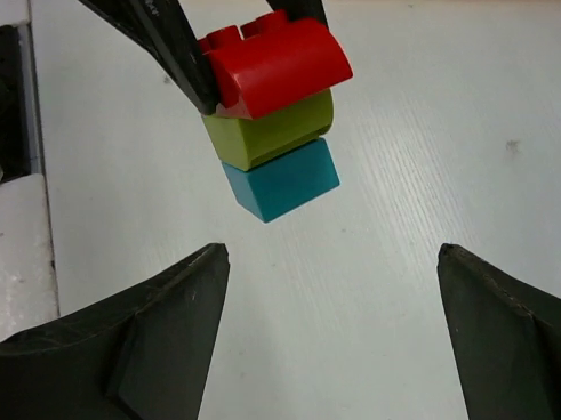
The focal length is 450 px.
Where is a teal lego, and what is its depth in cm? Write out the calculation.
Location: (270, 191)
Edge pixels: (236, 195), (335, 169)
Apparent size = √((335 − 236)² + (195 − 169)²) = 102 px
Physical size ≈ 3.6 cm
Depth = focal length × physical size ÷ apparent size = 450 × 3.6 ÷ 102 = 15.9 cm
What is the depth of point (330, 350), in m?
0.368
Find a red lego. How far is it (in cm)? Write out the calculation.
Location: (285, 61)
Edge pixels: (218, 80), (336, 41)
Apparent size = √((336 − 218)² + (80 − 41)²) = 124 px
Physical size ≈ 3.4 cm
Depth = focal length × physical size ÷ apparent size = 450 × 3.4 ÷ 124 = 12.3 cm
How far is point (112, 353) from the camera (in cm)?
7.5
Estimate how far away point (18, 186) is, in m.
0.438
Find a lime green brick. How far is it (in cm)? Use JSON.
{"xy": [247, 143], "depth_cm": 13.2}
